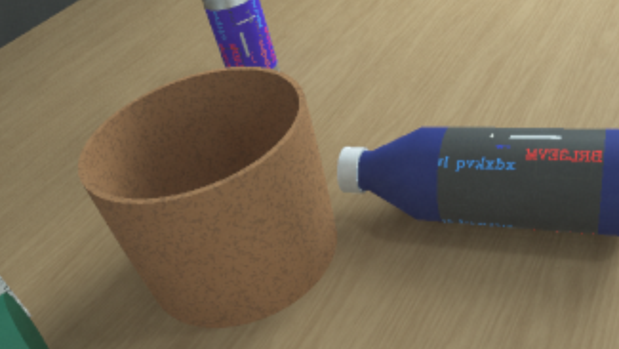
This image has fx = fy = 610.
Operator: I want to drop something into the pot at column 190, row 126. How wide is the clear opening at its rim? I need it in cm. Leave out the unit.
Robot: 13
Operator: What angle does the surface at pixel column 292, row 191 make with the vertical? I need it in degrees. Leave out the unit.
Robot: 1
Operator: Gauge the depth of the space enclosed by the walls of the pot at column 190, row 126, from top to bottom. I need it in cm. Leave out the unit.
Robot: 10
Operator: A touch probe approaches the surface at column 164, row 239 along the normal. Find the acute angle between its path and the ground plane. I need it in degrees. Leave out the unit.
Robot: 1
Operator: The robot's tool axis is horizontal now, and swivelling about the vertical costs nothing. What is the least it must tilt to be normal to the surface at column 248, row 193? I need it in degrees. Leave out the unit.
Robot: 0
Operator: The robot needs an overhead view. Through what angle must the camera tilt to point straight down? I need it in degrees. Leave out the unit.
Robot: 55
